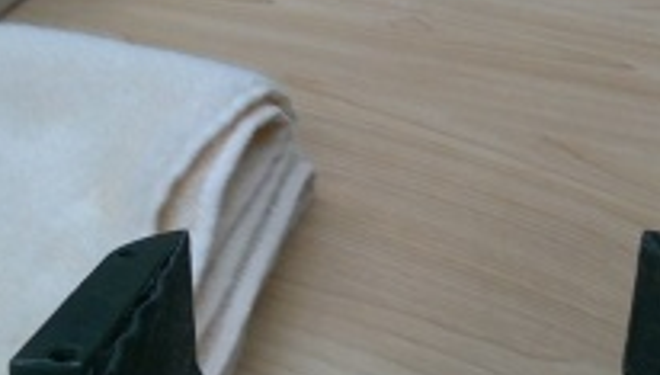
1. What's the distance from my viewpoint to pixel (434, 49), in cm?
Depth: 32.1 cm.
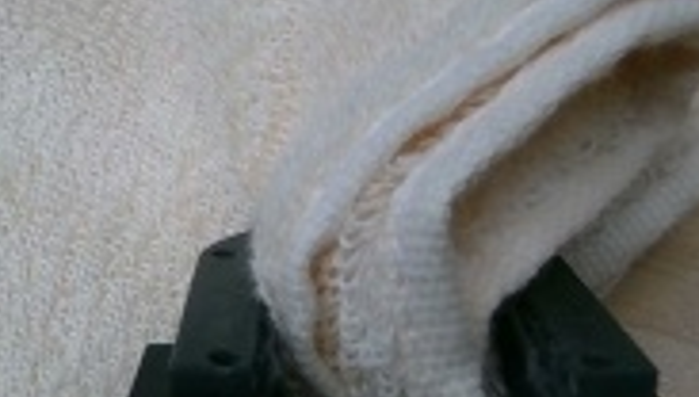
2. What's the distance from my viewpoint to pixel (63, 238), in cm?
Depth: 10.5 cm.
